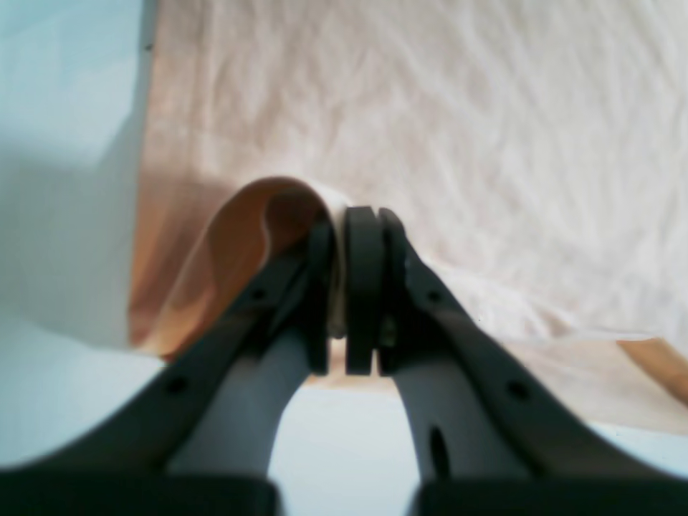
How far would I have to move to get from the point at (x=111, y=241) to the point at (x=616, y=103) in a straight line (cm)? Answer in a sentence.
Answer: Taking depth into account, the point at (x=111, y=241) and the point at (x=616, y=103) are 30.6 cm apart.
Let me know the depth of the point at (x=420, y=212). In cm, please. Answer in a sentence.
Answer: The point at (x=420, y=212) has a depth from the camera of 19.4 cm.
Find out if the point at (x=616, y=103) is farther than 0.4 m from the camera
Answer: no
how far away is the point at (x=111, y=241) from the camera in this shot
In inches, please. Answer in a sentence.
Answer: The point at (x=111, y=241) is at a depth of 5.3 in.
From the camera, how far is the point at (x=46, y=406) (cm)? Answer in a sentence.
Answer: From where the picture was taken, the point at (x=46, y=406) is about 12.7 cm away.
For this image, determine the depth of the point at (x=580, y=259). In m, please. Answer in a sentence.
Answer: From where the picture was taken, the point at (x=580, y=259) is about 0.235 m away.
